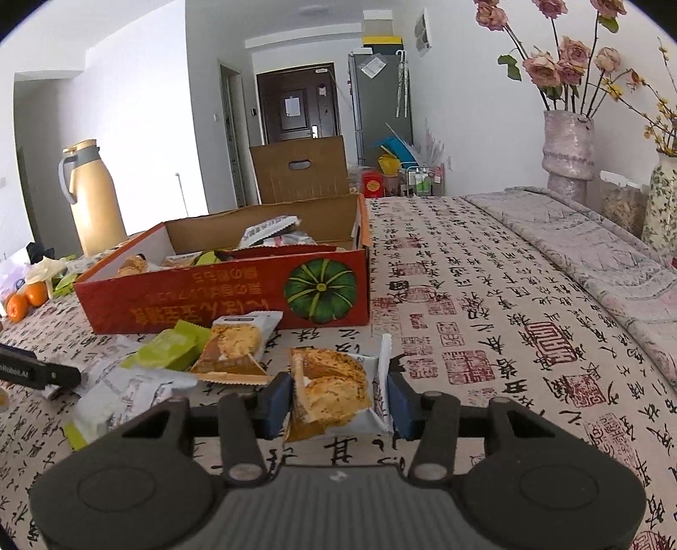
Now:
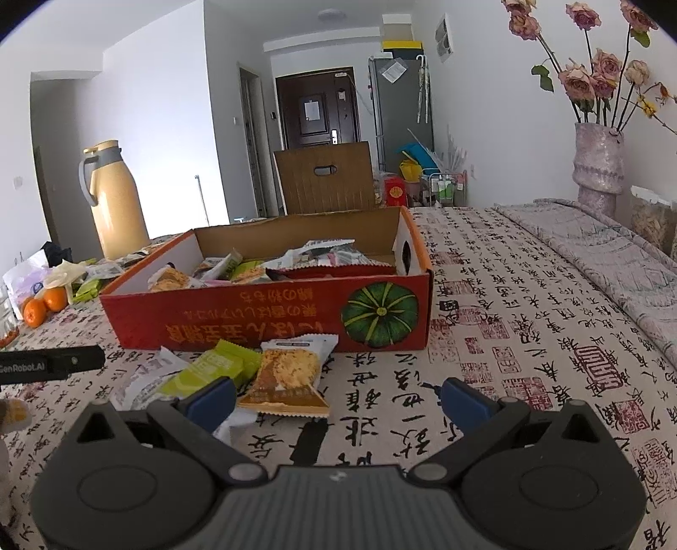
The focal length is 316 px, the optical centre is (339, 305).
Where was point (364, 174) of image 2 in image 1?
[339, 167]
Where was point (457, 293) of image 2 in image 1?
[409, 274]
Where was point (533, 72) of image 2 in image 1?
[500, 62]
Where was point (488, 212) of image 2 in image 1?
[456, 200]
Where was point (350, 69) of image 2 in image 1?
[331, 64]
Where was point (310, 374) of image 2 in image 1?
[251, 345]
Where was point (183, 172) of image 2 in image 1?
[163, 170]
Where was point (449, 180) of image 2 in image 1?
[426, 173]
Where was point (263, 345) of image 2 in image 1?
[214, 322]
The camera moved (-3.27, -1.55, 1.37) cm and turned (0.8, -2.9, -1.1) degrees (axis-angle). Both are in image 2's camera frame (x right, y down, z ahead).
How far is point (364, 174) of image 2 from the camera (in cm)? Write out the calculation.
In image 1: (339, 167)
Lens distortion: too large to triangulate
Depth by eye ≈ 120.6 cm
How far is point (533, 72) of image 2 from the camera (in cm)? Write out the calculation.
In image 1: (500, 62)
Lens distortion: too large to triangulate
Depth by eye ≈ 41.2 cm
